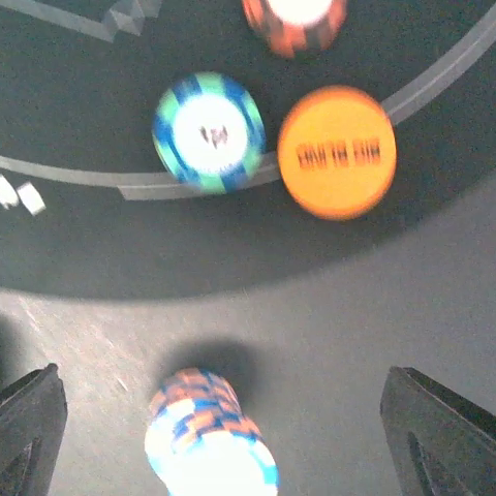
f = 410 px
A card covers exactly one half of the image, left or right. Which half must it be if the orange disc is hidden?

Right

Keeping the teal chip at pixel (209, 131) visible while masking the orange disc, from which side of the image should a card slide in: left or right?

Right

